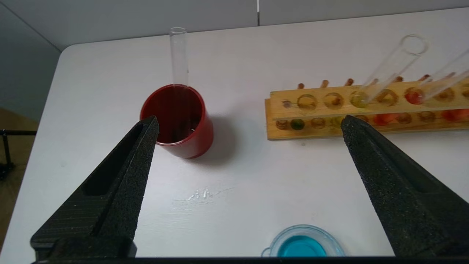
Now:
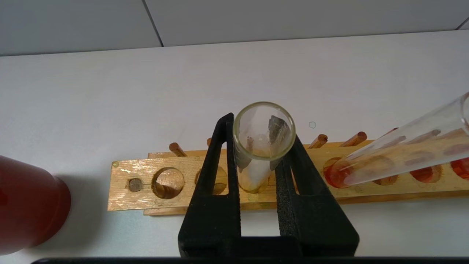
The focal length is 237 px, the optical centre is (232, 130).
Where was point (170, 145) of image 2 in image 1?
[299, 84]
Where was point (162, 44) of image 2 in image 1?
[258, 24]
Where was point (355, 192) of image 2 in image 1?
[426, 105]
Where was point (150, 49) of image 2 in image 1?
[249, 28]
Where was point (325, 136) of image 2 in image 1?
[400, 77]
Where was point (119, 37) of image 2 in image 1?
[229, 19]
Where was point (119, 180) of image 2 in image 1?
[276, 102]
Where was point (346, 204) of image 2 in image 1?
[409, 130]
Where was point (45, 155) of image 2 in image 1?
hidden
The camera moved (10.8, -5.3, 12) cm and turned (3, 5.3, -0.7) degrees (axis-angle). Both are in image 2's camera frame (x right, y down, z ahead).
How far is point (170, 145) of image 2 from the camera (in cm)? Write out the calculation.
In image 1: (299, 84)
Lens distortion: small
With the camera's turn undone = (299, 84) rotated by (-3, -5.3, 0.7) degrees = (276, 98)
Parallax in x = 276 - 170 = 106 px
Pixels from centre = 276 - 232 = 44 px
Depth = (focal length × move right - pixels from centre × move ahead) / parallax = (237 × 10.8 - 44 × 12) / 106 = (2559.6 - 528) / 106 = 2031.6 / 106 = 19.2 cm
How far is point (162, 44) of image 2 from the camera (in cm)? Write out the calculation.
In image 1: (258, 24)
Lens distortion: small
With the camera's turn undone = (258, 24) rotated by (-3, -5.3, 0.7) degrees = (237, 39)
Parallax in x = 237 - 162 = 75 px
Pixels from centre = 237 - 232 = 5 px
Depth = (focal length × move right - pixels from centre × move ahead) / parallax = (237 × 10.8 - 5 × 12) / 75 = (2559.6 - 60) / 75 = 2499.6 / 75 = 33.3 cm
